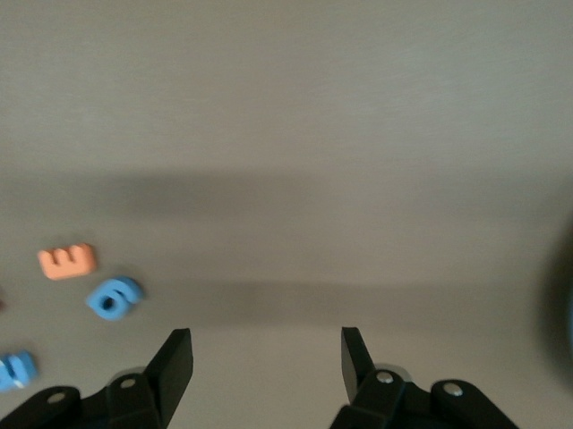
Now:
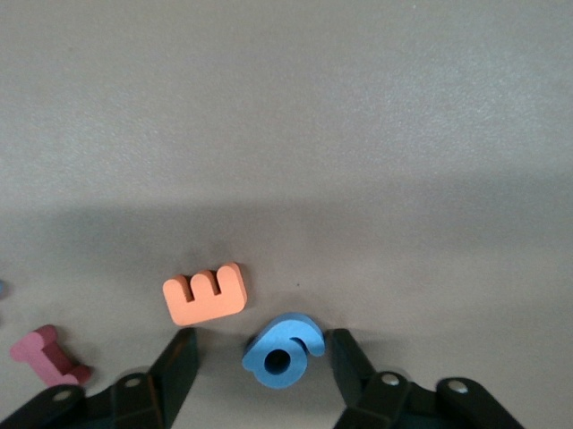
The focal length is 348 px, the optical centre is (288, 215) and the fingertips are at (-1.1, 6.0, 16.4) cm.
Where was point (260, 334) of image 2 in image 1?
[97, 287]
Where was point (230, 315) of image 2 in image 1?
[84, 274]
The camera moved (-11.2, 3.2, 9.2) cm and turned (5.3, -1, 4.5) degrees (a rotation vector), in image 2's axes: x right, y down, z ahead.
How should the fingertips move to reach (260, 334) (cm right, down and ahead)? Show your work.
Match in image 1: (97, 287)
Lens distortion: small
Corrected for the turn = (97, 287) rotated by (-5.3, 1, -4.5) degrees = (108, 335)
Shift in x = 108 − 260 = -152 px
Pixels from centre = 108 − 288 = -180 px
Depth = (focal length × move right − pixels from centre × move ahead) / shift = (348 × (-11.2) − (-180) × 9.2) / (-152) = (-3897.6 − (-1656)) / (-152) = -2241.6 / (-152) = 14.7 cm
Right of the camera = (x − centre x) × depth / focal length = (260 − 288) × 14.7 / 348 = -1.2 cm
Down from the camera = (y − centre y) × depth / focal length = (334 − 215) × 14.7 / 348 = 5.0 cm
From the fingertips = (right, down, depth) − fingertips = (-1.2, 5.0, 14.7) − (-1.1, 6.0, 16.4) = (-0.1, -1.0, -1.7) cm
If I closed now, would that point be between the fingertips? maybe
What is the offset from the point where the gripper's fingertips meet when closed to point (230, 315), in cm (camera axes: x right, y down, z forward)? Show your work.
Match in image 1: (84, 274)
Lens distortion: small
Corrected for the turn = (84, 274) rotated by (-5.3, 1, -4.5) degrees = (94, 323)
Shift in x = 94 − 230 = -136 px
Pixels from centre = 94 − 288 = -194 px
Depth = (focal length × move right − pixels from centre × move ahead) / shift = (348 × (-11.2) − (-194) × 9.2) / (-136) = (-3897.6 − (-1784.8)) / (-136) = -2112.8 / (-136) = 15.5 cm
Right of the camera = (x − centre x) × depth / focal length = (230 − 288) × 15.5 / 348 = -2.6 cm
Down from the camera = (y − centre y) × depth / focal length = (315 − 215) × 15.5 / 348 = 4.5 cm
From the fingertips = (right, down, depth) − fingertips = (-2.6, 4.5, 15.5) − (-1.1, 6.0, 16.4) = (-1.5, -1.5, -0.9) cm
If I closed now, would that point be between the fingertips? maybe
